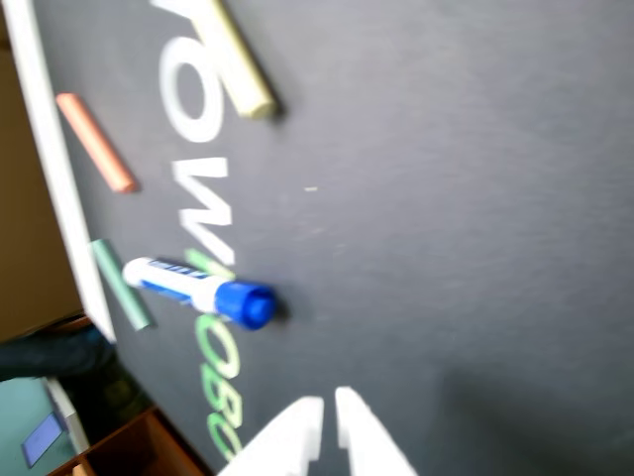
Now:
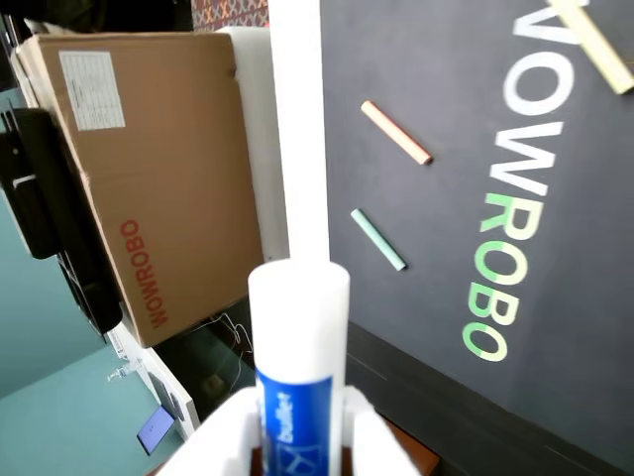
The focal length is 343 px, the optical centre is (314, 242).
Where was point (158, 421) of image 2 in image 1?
[45, 431]
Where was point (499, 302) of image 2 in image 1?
[228, 396]
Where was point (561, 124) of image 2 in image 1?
[225, 161]
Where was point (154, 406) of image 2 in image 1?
[46, 411]
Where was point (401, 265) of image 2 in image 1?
[145, 322]
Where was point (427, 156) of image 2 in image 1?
[128, 181]
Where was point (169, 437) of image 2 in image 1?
[58, 449]
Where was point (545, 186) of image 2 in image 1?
[231, 251]
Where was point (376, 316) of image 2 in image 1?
[147, 377]
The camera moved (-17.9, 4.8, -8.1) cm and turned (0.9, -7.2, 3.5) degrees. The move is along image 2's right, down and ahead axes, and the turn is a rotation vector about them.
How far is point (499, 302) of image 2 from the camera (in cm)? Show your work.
Match in image 1: (228, 396)
Lens distortion: small
With the camera's turn undone = (228, 396) rotated by (-0.9, 7.2, -3.5) degrees = (282, 403)
Disparity in x = 282 − 499 = -217 px
Pixels from centre = 282 − 314 = -32 px
Depth = (focal length × move right − pixels from centre × move ahead) / disparity = (343 × (-17.9) − (-32) × (-8.1)) / (-217) = (-6139.7 − 259.2) / (-217) = -6398.9 / (-217) = 29.5 cm
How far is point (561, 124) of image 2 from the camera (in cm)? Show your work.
Match in image 1: (225, 161)
Lens distortion: small
With the camera's turn undone = (225, 161) rotated by (-0.9, 7.2, -3.5) degrees = (266, 173)
Disparity in x = 266 − 561 = -295 px
Pixels from centre = 266 − 314 = -48 px
Depth = (focal length × move right − pixels from centre × move ahead) / disparity = (343 × (-17.9) − (-48) × (-8.1)) / (-295) = (-6139.7 − 388.8) / (-295) = -6528.5 / (-295) = 22.1 cm
